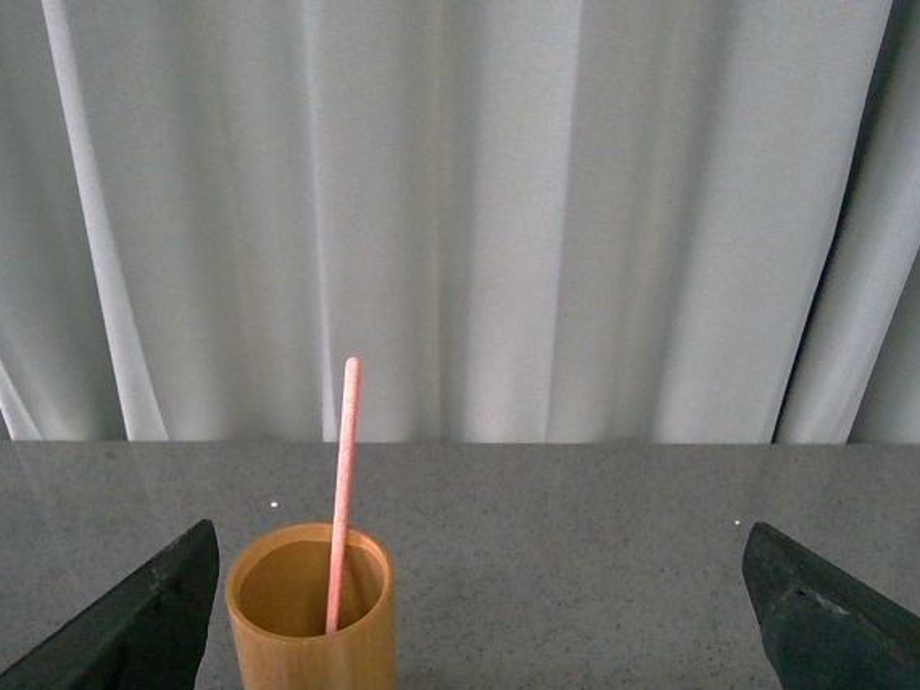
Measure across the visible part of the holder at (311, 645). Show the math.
True span ~ 7.4 cm
Edges: (238, 649), (394, 647)
Span in pixels = sqrt((394 - 238)**2 + (649 - 647)**2) = 156 px
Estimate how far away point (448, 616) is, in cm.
44.7
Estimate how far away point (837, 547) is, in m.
0.510
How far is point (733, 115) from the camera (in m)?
0.491
